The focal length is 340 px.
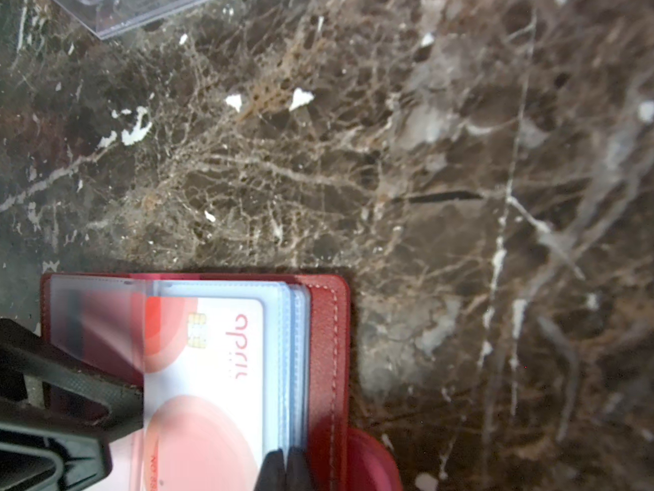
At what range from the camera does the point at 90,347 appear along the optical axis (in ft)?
0.436

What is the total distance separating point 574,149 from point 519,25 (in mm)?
31

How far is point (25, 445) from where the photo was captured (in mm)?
87

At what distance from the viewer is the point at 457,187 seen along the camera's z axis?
9.3 cm

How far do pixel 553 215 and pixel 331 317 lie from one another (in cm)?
5.7

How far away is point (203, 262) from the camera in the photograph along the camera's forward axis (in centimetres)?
12.6

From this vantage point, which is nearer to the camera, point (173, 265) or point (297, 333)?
point (297, 333)

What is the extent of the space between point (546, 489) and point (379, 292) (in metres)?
0.055

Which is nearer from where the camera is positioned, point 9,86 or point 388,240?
point 388,240

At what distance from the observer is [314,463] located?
92 millimetres

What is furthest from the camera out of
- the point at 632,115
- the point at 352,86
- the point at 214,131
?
the point at 214,131

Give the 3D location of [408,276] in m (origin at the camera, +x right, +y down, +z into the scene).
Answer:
(0.021, 0.008, 0.095)

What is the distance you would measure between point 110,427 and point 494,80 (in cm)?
16.2

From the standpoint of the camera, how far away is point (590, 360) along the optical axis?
7.9cm

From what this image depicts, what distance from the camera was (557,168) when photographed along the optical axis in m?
0.085

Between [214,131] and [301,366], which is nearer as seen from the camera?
[301,366]

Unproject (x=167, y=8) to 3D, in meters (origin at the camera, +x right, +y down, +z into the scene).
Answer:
(-0.068, -0.093, 0.143)

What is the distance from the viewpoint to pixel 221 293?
0.351ft

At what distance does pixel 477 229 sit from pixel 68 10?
19.1cm

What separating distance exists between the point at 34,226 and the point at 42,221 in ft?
0.035

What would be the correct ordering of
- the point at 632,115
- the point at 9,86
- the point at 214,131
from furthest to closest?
1. the point at 9,86
2. the point at 214,131
3. the point at 632,115

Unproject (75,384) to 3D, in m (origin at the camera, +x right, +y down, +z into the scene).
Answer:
(-0.098, 0.050, 0.117)

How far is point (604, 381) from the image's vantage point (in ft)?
0.256
